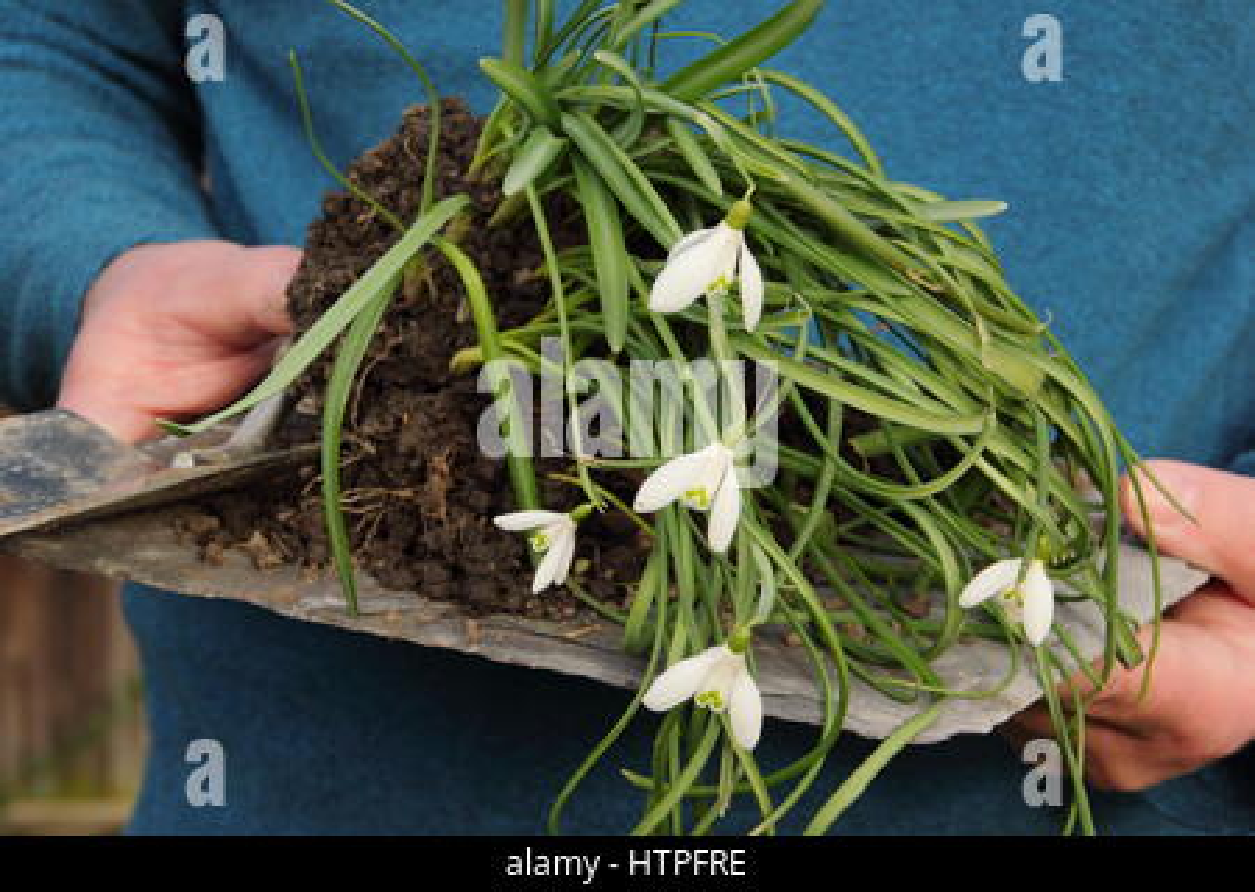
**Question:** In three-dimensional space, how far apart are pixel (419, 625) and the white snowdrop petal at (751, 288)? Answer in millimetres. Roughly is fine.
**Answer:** 156

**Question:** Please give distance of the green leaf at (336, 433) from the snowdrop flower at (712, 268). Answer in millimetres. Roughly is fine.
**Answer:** 136

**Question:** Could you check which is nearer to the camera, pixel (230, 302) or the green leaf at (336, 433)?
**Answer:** green leaf at (336, 433)

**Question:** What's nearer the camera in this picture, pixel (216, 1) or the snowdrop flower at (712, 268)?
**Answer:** snowdrop flower at (712, 268)

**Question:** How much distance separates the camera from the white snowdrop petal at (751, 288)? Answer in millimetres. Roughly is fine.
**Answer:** 667

